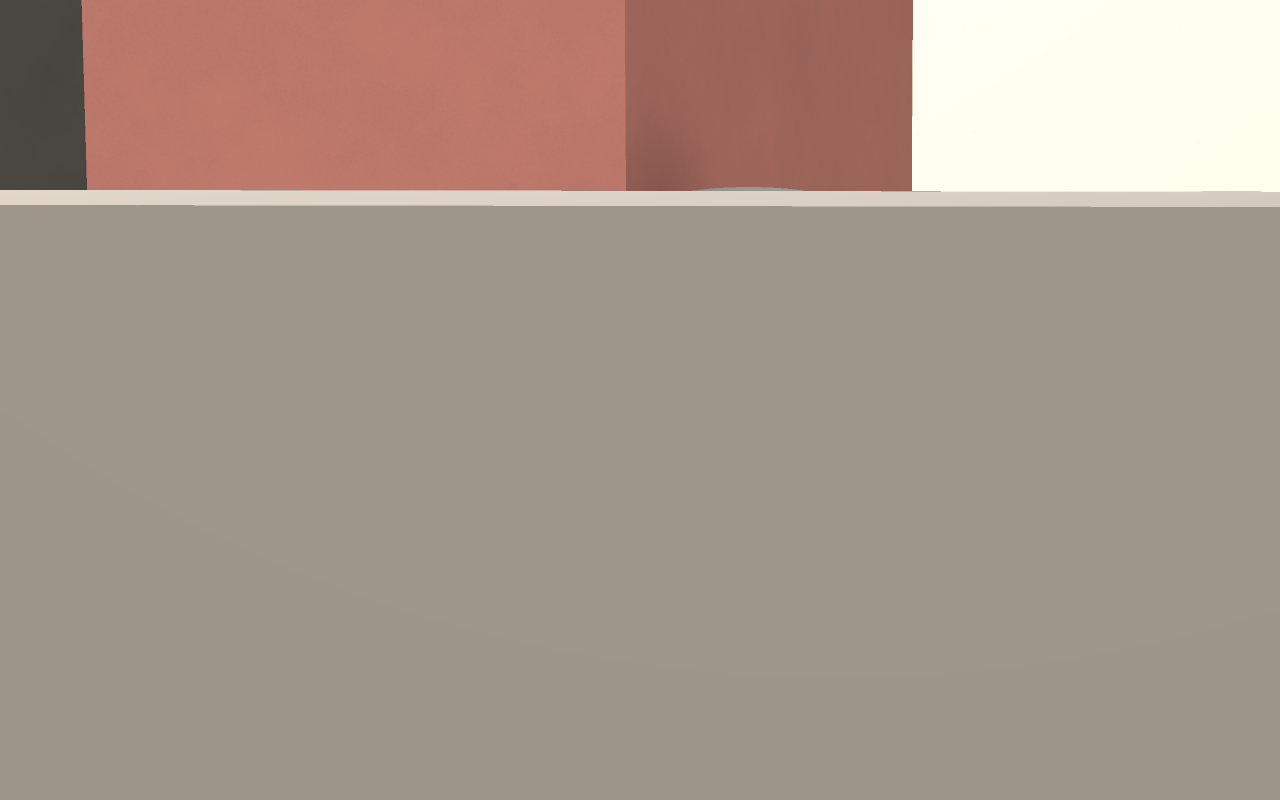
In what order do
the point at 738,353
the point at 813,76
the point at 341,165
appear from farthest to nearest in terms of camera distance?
1. the point at 813,76
2. the point at 341,165
3. the point at 738,353

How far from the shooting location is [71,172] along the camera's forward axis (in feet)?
15.121

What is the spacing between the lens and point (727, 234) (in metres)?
1.201

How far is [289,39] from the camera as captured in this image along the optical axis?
172.7cm

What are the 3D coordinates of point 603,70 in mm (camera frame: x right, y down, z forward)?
(-12, -109, 1687)

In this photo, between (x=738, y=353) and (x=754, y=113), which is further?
(x=754, y=113)

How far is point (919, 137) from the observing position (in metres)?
5.161

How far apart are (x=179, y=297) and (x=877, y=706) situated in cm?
19.3

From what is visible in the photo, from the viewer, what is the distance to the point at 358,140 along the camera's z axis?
172.5cm

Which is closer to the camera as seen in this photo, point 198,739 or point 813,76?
point 198,739

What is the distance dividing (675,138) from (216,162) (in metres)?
0.157

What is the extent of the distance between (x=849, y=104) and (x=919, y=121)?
3.268 meters

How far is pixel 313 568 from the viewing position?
1.222m

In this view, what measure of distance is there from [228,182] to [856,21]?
10.91 inches

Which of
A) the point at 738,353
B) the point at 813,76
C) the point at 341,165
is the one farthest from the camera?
the point at 813,76

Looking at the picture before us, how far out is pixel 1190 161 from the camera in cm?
518.3

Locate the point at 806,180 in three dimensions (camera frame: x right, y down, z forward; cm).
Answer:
(6.1, -8.0, 186.1)

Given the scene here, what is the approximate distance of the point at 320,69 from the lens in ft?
5.660

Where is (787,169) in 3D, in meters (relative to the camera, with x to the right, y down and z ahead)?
(0.053, -0.083, 1.841)

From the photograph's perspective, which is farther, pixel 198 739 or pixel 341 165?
pixel 341 165

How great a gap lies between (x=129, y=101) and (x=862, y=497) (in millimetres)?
600

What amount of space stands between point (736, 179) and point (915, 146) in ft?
11.103

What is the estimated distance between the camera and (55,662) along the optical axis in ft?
4.034
